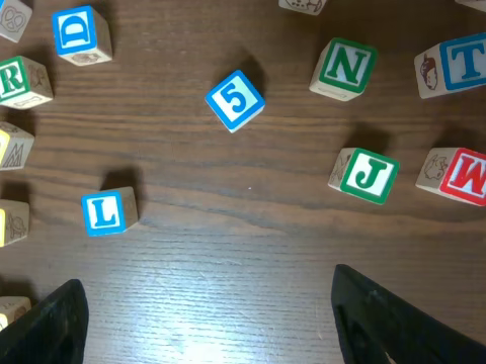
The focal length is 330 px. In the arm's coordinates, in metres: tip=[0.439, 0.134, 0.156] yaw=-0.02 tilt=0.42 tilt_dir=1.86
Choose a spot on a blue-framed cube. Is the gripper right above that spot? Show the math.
Blue-framed cube: pixel (235, 100)
Spot straight below the gripper: (227, 219)
Offset right in the picture ≈ 0.006 m
Offset up in the picture ≈ 0.084 m
Picture right, in the arm's axes = (cos(yaw), sin(yaw)) = (cos(-0.02), sin(-0.02)) = (1.000, -0.020)
Picture up, in the arm's axes = (-sin(yaw), cos(yaw)) = (0.020, 1.000)
Move = offset right × picture right + offset up × picture up = 0.006 × (1.000, -0.020) + 0.084 × (0.020, 1.000) = (0.008, 0.084) m
New position = tip + move = (0.439, 0.134) + (0.008, 0.084) = (0.447, 0.218) m
Distance to move = √(0.008² + 0.084²) = 0.084 m
Lined up (within 0.02 m)? 0.084 ≥ 0.02, so no
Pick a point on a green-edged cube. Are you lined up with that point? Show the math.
Green-edged cube: pixel (18, 79)
Spot straight below the gripper: (227, 219)
Offset right in the picture ≈ -0.151 m
Offset up in the picture ≈ 0.104 m
Picture right, in the arm's axes = (cos(yaw), sin(yaw)) = (cos(-0.02), sin(-0.02)) = (1.000, -0.020)
Picture up, in the arm's axes = (-sin(yaw), cos(yaw)) = (0.020, 1.000)
Move = offset right × picture right + offset up × picture up = -0.151 × (1.000, -0.020) + 0.104 × (0.020, 1.000) = (-0.149, 0.107) m
New position = tip + move = (0.439, 0.134) + (-0.149, 0.107) = (0.290, 0.241) m
Distance to move = √((-0.149)² + 0.107²) = 0.183 m
Lined up (within 0.02 m)? 0.183 ≥ 0.02, so no
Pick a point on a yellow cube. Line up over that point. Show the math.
Yellow cube: pixel (1, 143)
Spot straight below the gripper: (227, 219)
Offset right in the picture ≈ -0.167 m
Offset up in the picture ≈ 0.058 m
Picture right, in the arm's axes = (cos(yaw), sin(yaw)) = (cos(-0.02), sin(-0.02)) = (1.000, -0.020)
Picture up, in the arm's axes = (-sin(yaw), cos(yaw)) = (0.020, 1.000)
Move = offset right × picture right + offset up × picture up = -0.167 × (1.000, -0.020) + 0.058 × (0.020, 1.000) = (-0.166, 0.061) m
New position = tip + move = (0.439, 0.134) + (-0.166, 0.061) = (0.273, 0.195) m
Distance to move = √((-0.166)² + 0.061²) = 0.177 m
Lined up already (within 0.02 m)? 0.177 ≥ 0.02, so no
